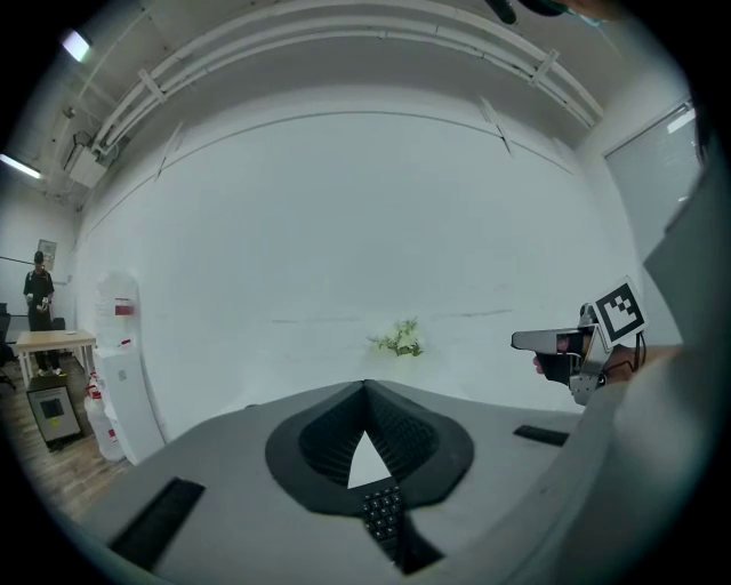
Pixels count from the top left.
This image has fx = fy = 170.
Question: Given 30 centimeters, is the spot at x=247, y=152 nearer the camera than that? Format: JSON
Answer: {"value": false}

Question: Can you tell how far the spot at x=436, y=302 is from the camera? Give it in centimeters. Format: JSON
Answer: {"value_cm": 64.2}

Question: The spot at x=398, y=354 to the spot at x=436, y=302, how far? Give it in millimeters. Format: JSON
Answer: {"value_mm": 256}

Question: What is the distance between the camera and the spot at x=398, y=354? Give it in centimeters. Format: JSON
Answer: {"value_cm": 55.3}

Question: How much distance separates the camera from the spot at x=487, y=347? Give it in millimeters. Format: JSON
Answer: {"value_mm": 635}

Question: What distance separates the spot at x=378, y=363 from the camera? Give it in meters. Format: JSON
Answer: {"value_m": 0.619}

